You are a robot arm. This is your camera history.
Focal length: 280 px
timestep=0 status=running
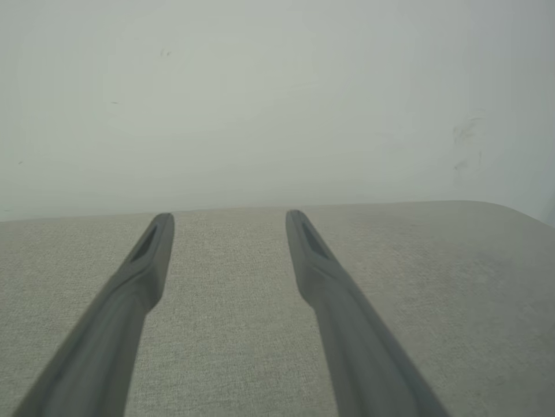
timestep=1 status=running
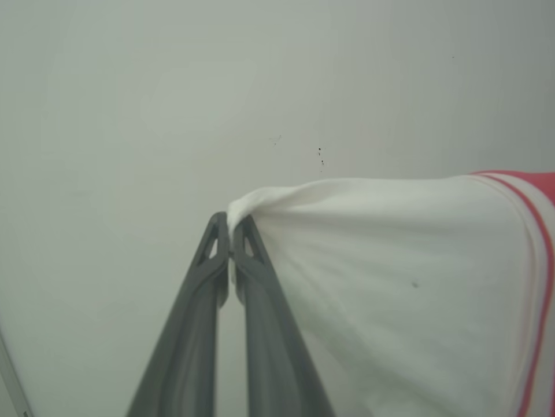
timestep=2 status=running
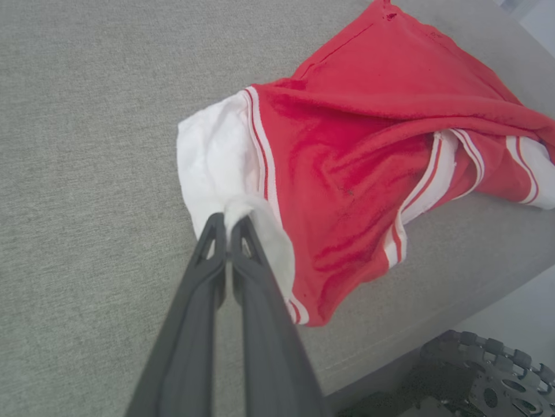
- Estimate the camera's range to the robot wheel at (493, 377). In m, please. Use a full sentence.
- The robot wheel at (493, 377) is at a depth of 0.444 meters.
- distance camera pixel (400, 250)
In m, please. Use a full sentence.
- Pixel (400, 250) is at a depth of 0.190 meters.
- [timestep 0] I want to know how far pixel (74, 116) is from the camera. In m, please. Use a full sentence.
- The camera's distance to pixel (74, 116) comes out to 0.496 meters.
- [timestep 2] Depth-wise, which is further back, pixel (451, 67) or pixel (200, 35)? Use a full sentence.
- Between pixel (451, 67) and pixel (200, 35), the more distant from the lens is pixel (451, 67).
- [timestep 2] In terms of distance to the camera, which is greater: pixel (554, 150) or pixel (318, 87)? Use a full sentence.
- Checking pixel (554, 150) against pixel (318, 87), the farther from the camera turns out to be pixel (554, 150).
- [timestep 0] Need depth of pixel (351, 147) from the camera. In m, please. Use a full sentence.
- The range from the camera to pixel (351, 147) is 0.684 meters.
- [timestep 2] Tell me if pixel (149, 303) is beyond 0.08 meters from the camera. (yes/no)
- Yes.
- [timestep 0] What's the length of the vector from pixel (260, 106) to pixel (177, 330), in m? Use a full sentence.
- Taking depth into account, pixel (260, 106) and pixel (177, 330) are 0.471 meters apart.
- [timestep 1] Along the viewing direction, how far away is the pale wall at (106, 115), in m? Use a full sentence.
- The camera's distance to the pale wall at (106, 115) comes out to 0.531 meters.
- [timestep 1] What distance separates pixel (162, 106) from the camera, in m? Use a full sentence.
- The image puts pixel (162, 106) at a depth of 0.540 meters.
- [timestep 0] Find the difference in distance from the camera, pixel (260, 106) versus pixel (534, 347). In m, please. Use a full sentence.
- The camera's distance to pixel (260, 106) is greater than its distance to pixel (534, 347) by 0.303 meters.
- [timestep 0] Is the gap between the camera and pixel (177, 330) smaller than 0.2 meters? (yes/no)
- No.
